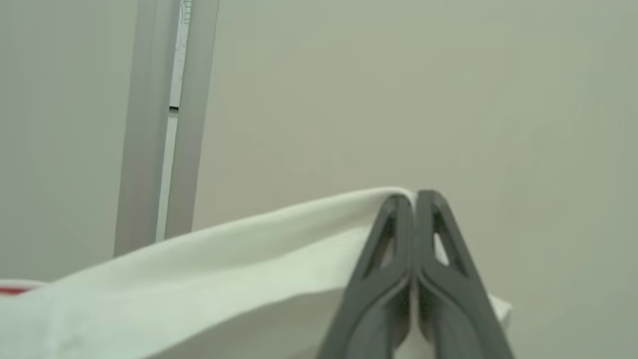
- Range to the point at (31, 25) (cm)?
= 57.0
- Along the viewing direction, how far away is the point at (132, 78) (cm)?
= 55.6
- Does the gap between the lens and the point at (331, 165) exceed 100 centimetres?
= no
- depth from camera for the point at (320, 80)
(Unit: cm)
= 52.1
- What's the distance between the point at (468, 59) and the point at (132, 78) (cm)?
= 37.3
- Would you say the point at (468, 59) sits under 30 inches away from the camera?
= yes
